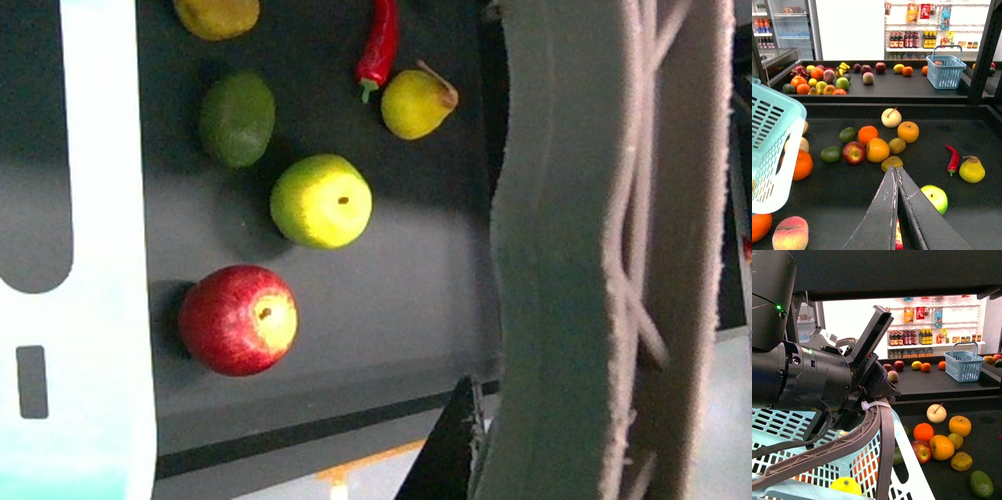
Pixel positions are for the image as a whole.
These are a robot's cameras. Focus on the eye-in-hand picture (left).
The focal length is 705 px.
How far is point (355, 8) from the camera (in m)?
0.71
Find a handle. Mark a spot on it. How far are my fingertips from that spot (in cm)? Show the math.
Where the fingertips would meet: at (508, 401), depth ~ 10.2 cm
Handle: at (589, 176), depth ~ 6.4 cm
Ahead = object depth - fingertip depth = 6.4 - 10.2 = -3.8 cm
Right of the fingertips ~ 0.4 cm
Down from the fingertips ~ -2.8 cm
Distance = sqrt(ahead**2 + right**2 + down**2) = sqrt((-3.8)**2 + 0.4**2 + (-2.8)**2) = 4.7 cm
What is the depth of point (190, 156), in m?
0.53
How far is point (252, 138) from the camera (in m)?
0.53
